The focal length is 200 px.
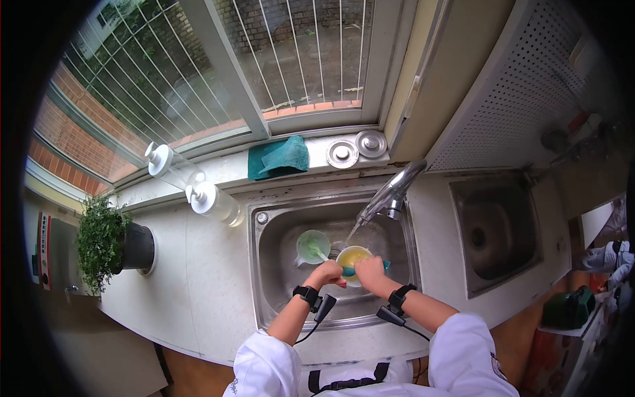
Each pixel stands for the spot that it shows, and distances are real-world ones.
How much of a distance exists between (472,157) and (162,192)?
101.0 centimetres

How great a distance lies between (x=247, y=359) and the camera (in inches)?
10.27

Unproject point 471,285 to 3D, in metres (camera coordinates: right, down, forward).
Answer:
(0.438, 0.251, 0.504)

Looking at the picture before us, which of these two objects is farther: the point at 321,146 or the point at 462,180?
the point at 462,180

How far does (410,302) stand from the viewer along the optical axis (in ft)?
1.20

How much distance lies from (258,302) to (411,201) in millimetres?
558

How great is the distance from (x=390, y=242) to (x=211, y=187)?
597mm

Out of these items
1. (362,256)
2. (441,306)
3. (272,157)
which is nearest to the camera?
(441,306)

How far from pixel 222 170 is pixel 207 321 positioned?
0.51 m

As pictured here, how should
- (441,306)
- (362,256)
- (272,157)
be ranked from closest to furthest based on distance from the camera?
(441,306)
(272,157)
(362,256)

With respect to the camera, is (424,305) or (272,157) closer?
(424,305)

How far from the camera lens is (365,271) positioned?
492 mm

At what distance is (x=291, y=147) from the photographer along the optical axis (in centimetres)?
47.8

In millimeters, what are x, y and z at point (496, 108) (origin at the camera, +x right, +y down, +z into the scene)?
(321, -194, 270)

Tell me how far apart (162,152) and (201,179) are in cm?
19.2

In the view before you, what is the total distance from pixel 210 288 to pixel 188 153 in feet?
1.43

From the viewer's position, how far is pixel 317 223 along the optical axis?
32.23 inches

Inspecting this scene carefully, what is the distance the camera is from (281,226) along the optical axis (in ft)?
2.57

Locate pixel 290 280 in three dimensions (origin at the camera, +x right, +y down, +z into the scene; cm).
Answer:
(-15.6, 26.9, 69.2)

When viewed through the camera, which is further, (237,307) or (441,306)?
(237,307)

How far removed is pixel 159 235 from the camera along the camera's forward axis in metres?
0.59

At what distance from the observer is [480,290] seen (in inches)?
19.59

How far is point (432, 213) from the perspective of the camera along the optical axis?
22.94 inches
